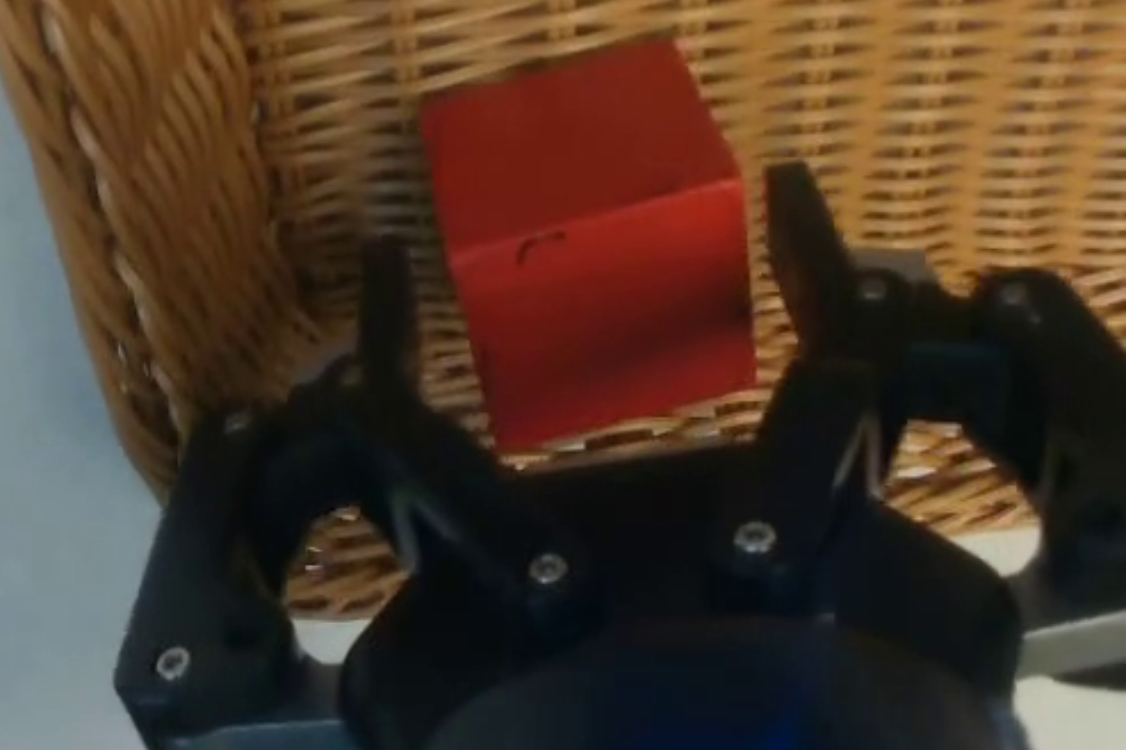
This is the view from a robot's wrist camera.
How far should the jaws open to grab the red block? 49 mm
From this vantage point, how far off is the red block? 239 mm
